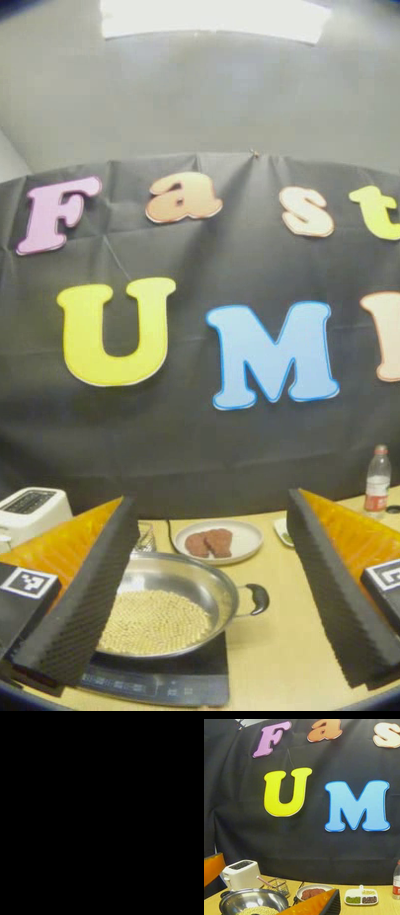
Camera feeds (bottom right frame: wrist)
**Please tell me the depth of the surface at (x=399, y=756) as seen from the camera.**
I'd estimate 75 centimeters.

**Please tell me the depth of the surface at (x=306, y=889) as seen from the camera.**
I'd estimate 77 centimeters.

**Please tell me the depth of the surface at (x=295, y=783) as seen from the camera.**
I'd estimate 97 centimeters.

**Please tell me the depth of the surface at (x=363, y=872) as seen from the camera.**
I'd estimate 79 centimeters.

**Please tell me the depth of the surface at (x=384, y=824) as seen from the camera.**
I'd estimate 75 centimeters.

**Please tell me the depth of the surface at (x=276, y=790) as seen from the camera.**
I'd estimate 101 centimeters.

